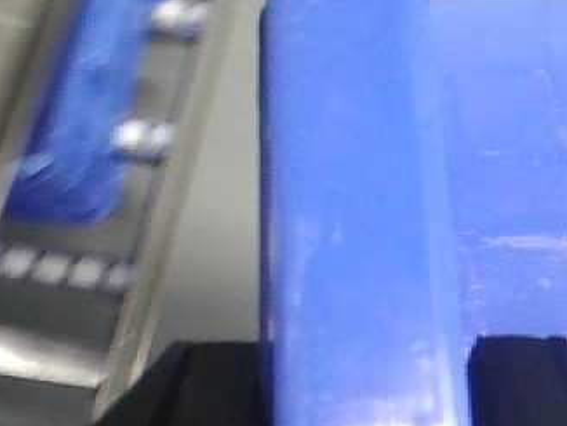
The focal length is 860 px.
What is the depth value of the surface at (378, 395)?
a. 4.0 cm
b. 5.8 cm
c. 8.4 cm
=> c
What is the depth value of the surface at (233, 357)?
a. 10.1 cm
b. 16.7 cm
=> a
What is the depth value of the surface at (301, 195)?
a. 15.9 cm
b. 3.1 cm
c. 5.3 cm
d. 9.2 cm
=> d
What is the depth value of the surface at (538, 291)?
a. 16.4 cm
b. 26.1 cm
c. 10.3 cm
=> b
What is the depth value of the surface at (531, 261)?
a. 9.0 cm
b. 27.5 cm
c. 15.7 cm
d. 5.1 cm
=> b
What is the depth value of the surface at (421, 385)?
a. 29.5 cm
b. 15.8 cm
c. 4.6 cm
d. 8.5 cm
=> d
